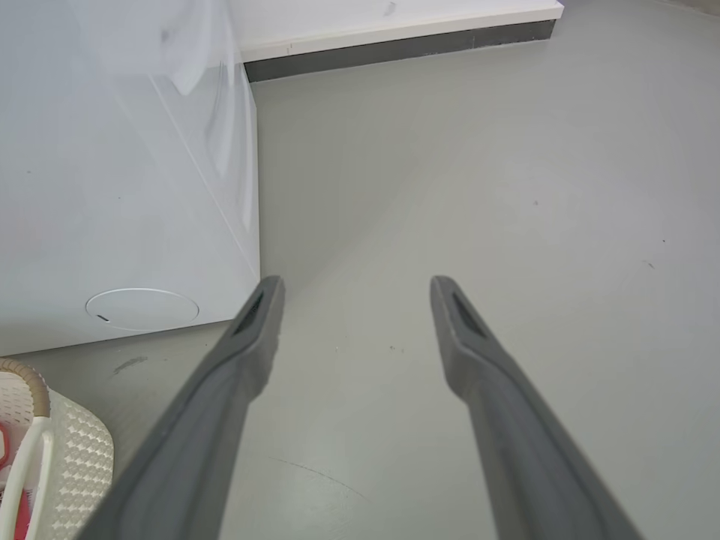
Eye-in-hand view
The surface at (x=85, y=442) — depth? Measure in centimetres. 33.1
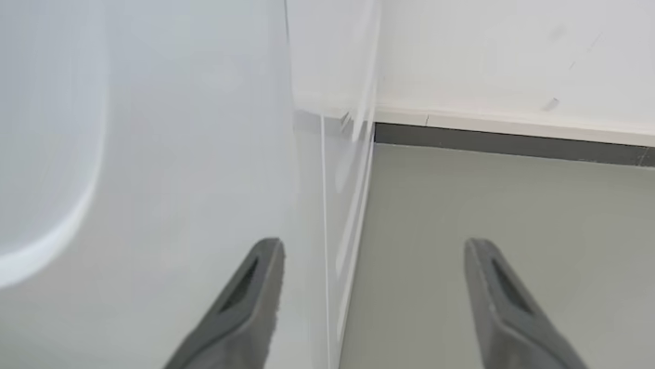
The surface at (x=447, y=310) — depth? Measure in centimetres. 57.7
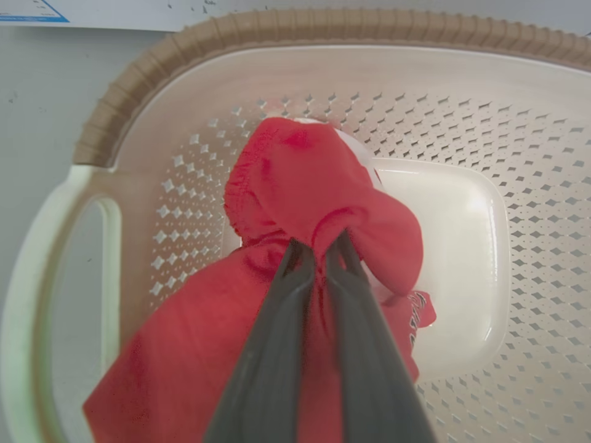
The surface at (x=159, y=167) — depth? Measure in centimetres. 14.8
